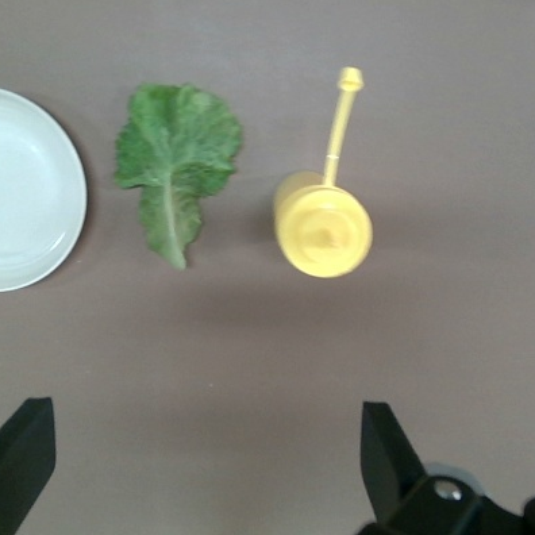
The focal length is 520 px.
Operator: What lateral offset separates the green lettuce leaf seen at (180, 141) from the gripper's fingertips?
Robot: Left by 49 mm
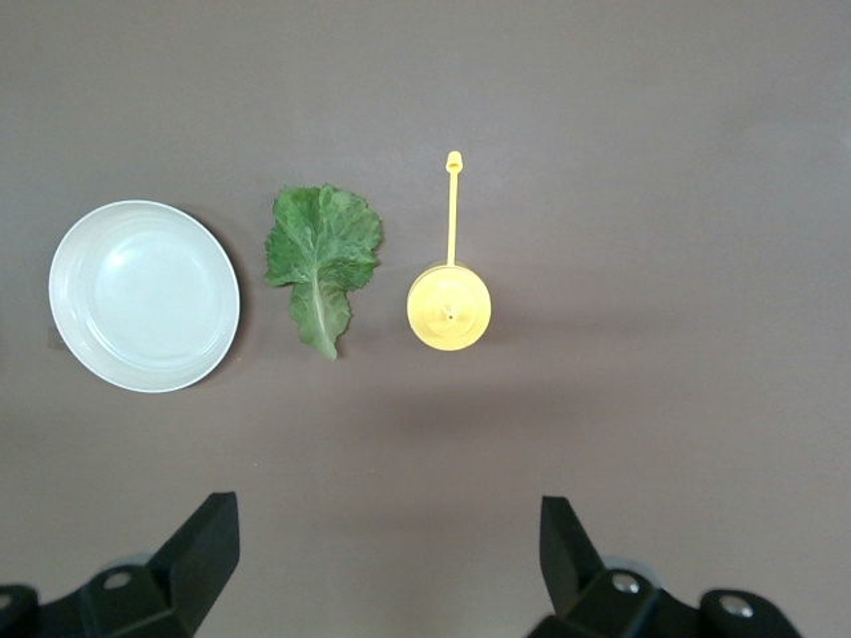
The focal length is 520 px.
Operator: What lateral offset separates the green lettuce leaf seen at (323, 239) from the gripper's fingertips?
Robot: Left by 91 mm
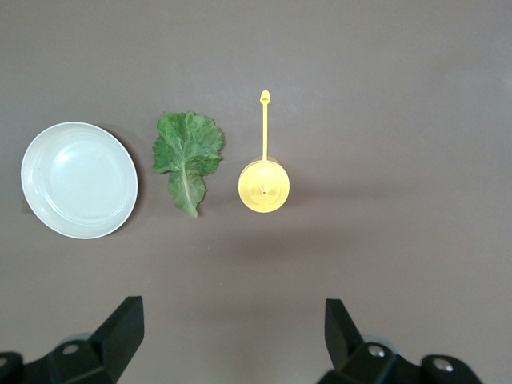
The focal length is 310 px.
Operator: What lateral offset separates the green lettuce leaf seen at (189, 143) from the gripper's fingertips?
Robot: Left by 99 mm
